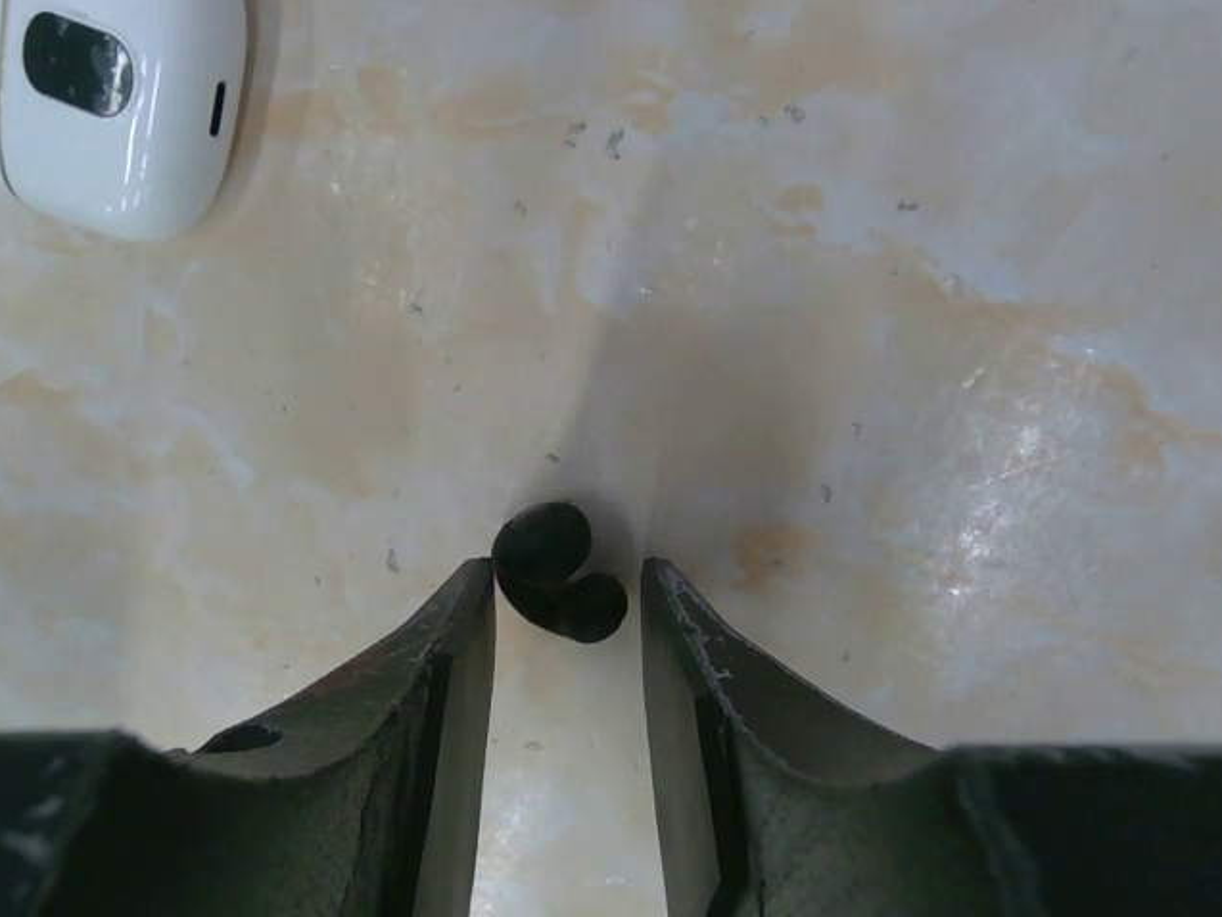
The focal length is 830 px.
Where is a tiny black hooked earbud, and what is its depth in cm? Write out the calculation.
Pixel: (541, 541)
Edges: (522, 513), (590, 642)
Apparent size = √((590 - 522)² + (642 - 513)²) = 146 px
Actual size ≈ 2.7 cm
Depth = focal length × actual size / apparent size = 830 × 2.7 / 146 = 15.3 cm
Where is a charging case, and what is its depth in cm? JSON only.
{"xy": [96, 73], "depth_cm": 12.7}
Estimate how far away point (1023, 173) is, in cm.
12.1
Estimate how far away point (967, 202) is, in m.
0.124
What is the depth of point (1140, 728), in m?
0.138
